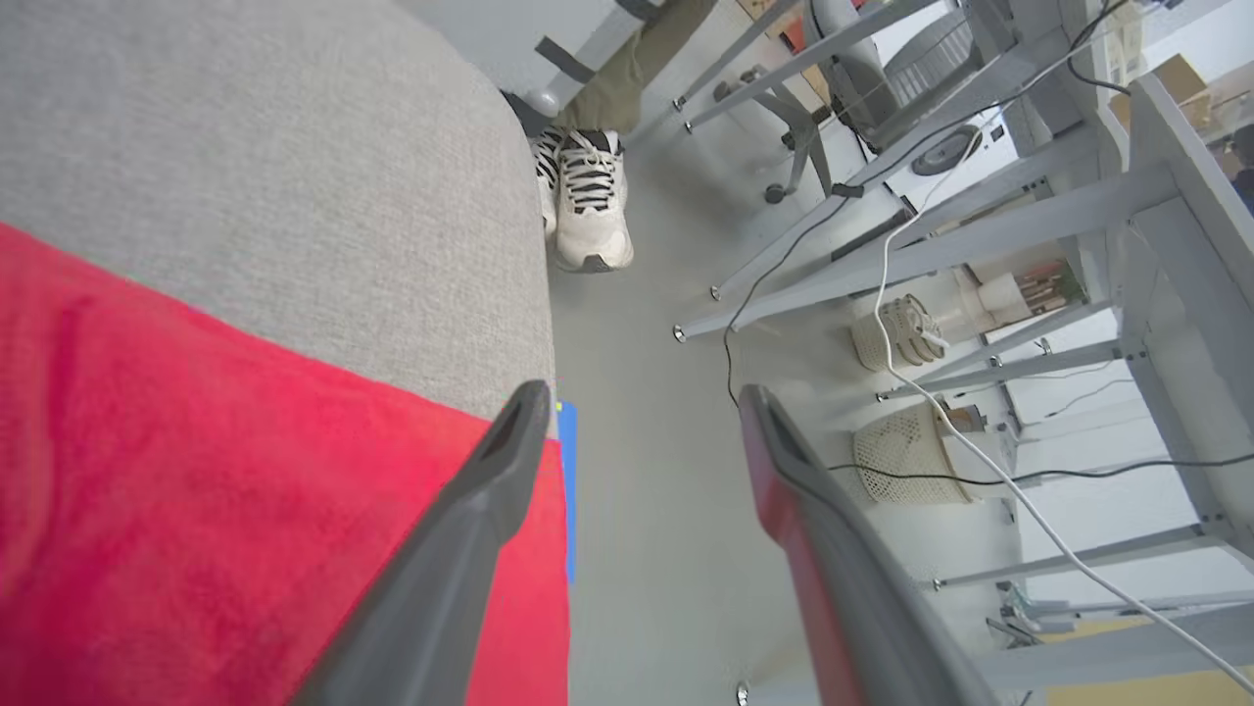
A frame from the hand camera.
Teleop here, how wide is the shoe at x=594, y=243 so I can set the jaws, in inches? Format: JSON
Answer: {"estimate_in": 3.9}
How far away from the viewer does the shoe at x=594, y=243 sit, in inches? Format: JSON
Answer: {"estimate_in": 26.9}
